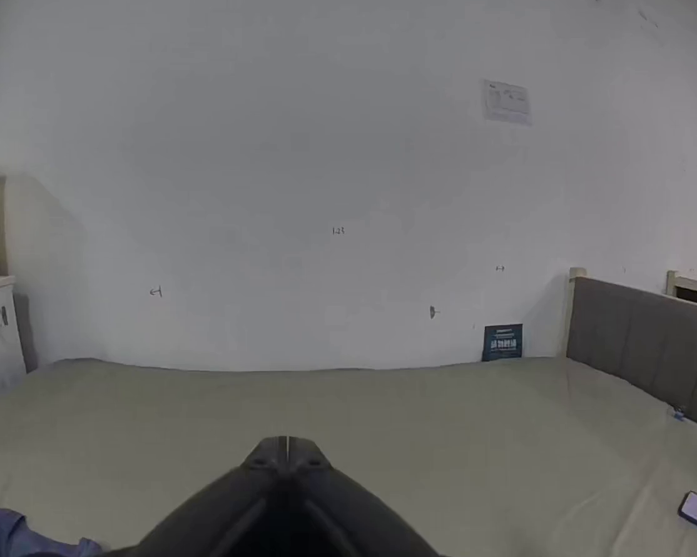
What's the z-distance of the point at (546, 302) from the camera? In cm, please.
129.2 cm, roughly.
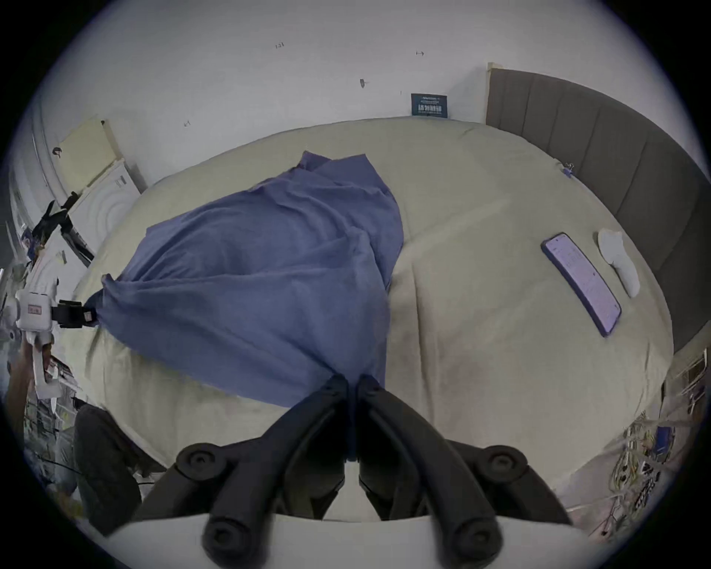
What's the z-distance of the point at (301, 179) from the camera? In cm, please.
29.5 cm, roughly.
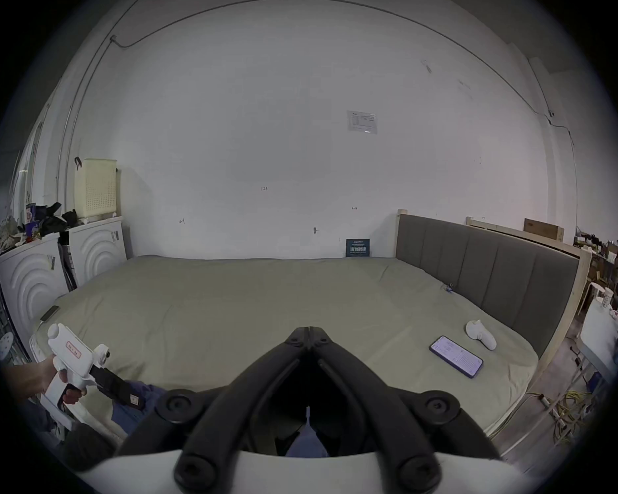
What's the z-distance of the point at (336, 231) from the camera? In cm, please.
126.1 cm, roughly.
